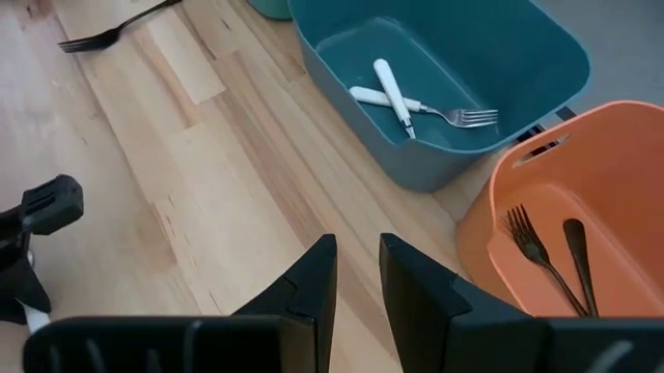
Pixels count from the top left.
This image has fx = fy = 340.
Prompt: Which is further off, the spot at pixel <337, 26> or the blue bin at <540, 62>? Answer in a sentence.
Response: Of the spot at pixel <337, 26> and the blue bin at <540, 62>, the one with the larger depth is the spot at pixel <337, 26>.

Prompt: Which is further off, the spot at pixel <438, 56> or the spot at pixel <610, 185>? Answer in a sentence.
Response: Of the spot at pixel <438, 56> and the spot at pixel <610, 185>, the one with the larger depth is the spot at pixel <438, 56>.

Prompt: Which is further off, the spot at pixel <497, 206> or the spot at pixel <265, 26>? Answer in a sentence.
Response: Of the spot at pixel <497, 206> and the spot at pixel <265, 26>, the one with the larger depth is the spot at pixel <265, 26>.

